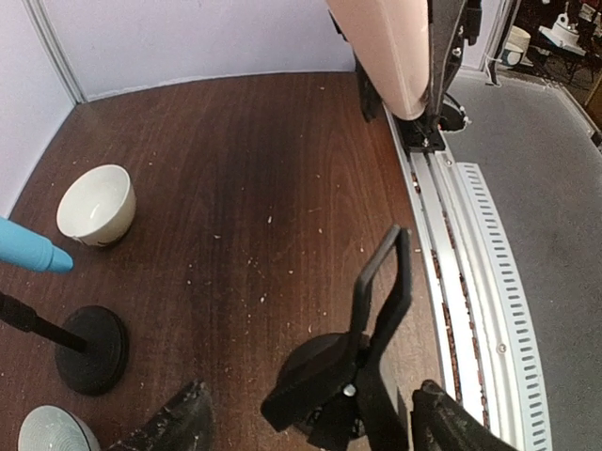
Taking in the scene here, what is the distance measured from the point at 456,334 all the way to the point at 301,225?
0.222 metres

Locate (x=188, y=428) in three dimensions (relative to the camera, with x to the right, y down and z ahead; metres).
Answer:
(-0.033, 0.053, 0.071)

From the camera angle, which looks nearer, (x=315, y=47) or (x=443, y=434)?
(x=443, y=434)

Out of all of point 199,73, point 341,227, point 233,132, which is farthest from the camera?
point 199,73

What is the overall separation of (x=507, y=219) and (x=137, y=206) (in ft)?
1.721

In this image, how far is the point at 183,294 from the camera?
1.111ft

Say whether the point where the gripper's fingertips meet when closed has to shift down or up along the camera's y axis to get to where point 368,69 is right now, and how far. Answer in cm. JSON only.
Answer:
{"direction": "up", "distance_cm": 13.3}

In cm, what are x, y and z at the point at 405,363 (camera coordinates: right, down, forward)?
(9.9, 13.1, 29.5)

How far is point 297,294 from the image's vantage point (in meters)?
0.339

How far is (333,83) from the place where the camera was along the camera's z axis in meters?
0.559

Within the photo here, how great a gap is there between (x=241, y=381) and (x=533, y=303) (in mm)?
351

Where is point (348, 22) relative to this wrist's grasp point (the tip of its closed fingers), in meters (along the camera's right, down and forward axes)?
(0.014, -0.135, 0.009)

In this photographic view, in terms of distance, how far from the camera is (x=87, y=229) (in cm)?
36.2

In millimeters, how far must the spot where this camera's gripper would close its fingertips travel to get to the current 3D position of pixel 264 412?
17

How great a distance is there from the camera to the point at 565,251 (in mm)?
354

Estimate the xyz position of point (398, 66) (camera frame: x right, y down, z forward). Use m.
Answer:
(0.040, -0.077, 0.126)

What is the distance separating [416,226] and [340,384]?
12.82 inches

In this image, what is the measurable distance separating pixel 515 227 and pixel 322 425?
1.334ft

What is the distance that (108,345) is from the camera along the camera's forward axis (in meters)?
0.289

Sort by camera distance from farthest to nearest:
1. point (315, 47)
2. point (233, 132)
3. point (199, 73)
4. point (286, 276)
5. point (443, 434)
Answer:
point (199, 73) → point (315, 47) → point (233, 132) → point (286, 276) → point (443, 434)

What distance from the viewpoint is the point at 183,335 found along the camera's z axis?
313 mm

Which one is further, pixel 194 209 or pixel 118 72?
pixel 118 72

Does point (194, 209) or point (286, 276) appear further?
point (194, 209)

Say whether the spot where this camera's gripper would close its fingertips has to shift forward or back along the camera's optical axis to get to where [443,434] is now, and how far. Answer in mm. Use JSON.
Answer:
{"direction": "back", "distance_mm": 27}

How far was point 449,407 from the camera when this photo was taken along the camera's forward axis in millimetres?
74

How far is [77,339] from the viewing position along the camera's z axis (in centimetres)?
26.8

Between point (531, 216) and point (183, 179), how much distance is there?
0.514 metres
